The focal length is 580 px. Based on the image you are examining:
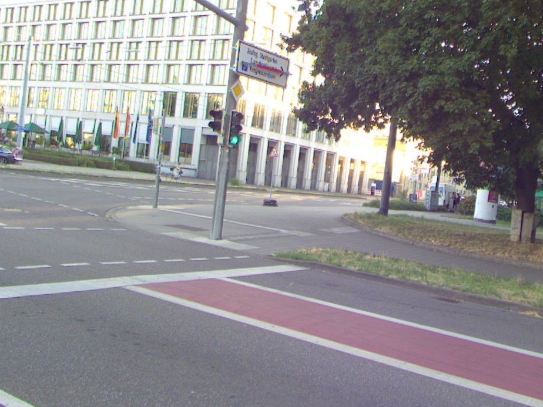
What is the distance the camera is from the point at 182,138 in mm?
73178

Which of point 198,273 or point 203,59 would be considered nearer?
point 198,273

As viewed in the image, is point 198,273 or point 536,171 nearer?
point 198,273

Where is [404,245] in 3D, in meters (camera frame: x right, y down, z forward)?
(4.05, 1.23, 17.40)

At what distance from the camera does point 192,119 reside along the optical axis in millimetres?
72242

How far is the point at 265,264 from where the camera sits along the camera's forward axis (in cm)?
1185

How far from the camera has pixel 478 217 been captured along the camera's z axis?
3595 cm

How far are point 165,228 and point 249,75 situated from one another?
191 inches

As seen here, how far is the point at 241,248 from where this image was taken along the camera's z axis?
1384cm

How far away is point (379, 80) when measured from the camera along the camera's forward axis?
1508cm

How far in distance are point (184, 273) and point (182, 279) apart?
0.49 meters

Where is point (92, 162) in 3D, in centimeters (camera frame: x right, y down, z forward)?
(-1803, -400, 6044)

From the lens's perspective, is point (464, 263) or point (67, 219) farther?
point (67, 219)

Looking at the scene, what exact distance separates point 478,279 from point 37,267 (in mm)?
8477

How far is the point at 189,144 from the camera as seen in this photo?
7269cm

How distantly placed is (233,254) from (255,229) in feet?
17.3

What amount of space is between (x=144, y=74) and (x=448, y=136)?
225 ft

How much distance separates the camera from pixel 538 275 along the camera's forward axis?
45.2 ft

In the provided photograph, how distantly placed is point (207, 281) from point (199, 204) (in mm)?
17812

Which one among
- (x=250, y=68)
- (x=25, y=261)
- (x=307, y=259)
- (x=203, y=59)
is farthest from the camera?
(x=203, y=59)

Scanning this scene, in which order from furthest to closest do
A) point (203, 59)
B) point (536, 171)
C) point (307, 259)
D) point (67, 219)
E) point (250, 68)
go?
point (203, 59), point (536, 171), point (67, 219), point (250, 68), point (307, 259)

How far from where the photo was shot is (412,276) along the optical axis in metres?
11.4

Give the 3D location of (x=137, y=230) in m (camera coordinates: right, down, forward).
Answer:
(-3.46, 0.68, 15.49)
